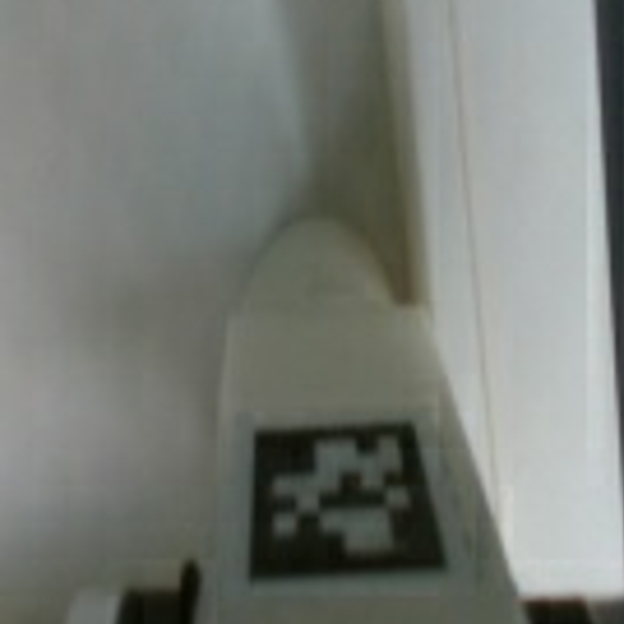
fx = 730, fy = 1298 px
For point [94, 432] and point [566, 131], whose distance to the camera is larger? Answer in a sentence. Between point [94, 432] and point [566, 131], the greater distance from the camera belongs to point [94, 432].
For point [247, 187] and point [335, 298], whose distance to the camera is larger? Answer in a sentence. Between point [247, 187] and point [335, 298], the greater distance from the camera belongs to point [247, 187].
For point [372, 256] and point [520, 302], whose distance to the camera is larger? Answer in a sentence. Between point [372, 256] and point [520, 302], the greater distance from the camera belongs to point [372, 256].
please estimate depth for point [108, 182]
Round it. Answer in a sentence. The distance from the camera to point [108, 182] is 5 in.
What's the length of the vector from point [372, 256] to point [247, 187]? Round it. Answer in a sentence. The estimated distance from point [247, 187] to point [372, 256] is 1 in.
